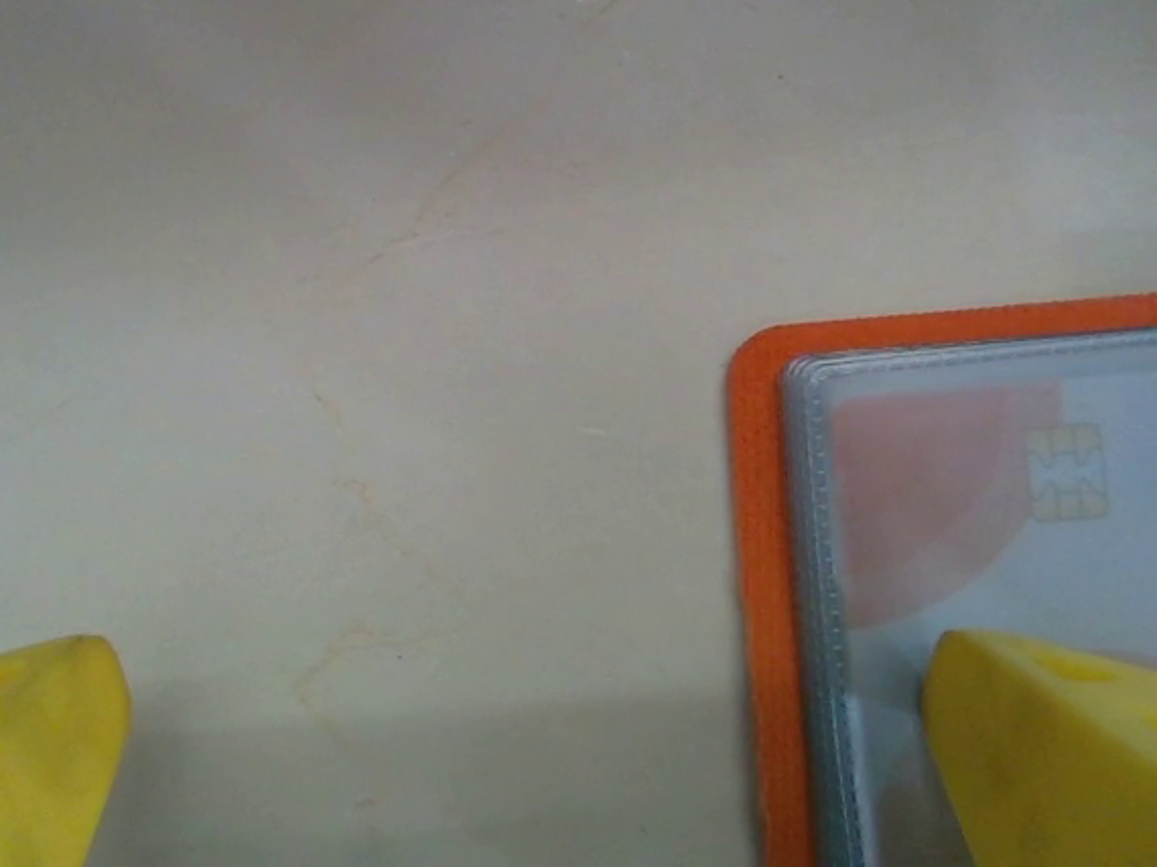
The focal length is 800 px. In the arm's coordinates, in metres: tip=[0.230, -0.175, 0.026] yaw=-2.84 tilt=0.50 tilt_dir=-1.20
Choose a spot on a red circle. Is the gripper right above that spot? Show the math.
Red circle: at (965, 482)
Going straight down, the gripper lands at: (525, 645)
Error right in the image ≈ 0.056 m
Error up in the image ≈ 0.021 m
Image right, in the arm's axes = (cos(yaw), sin(yaw)) = (cos(-2.84), sin(-2.84)) = (-0.955, -0.297)
Image up, in the arm's axes = (-sin(yaw), cos(yaw)) = (0.297, -0.955)
Move = error right × image right + error up × image up = 0.056 × (-0.955, -0.297) + 0.021 × (0.297, -0.955) = (-0.047, -0.037) m
Goal = tip + move = (0.230, -0.175) + (-0.047, -0.037) = (0.183, -0.212) m
Distance to move = √((-0.047)² + (-0.037)²) = 0.060 m
Lined up (within 0.02 m)? 0.060 ≥ 0.02, so no
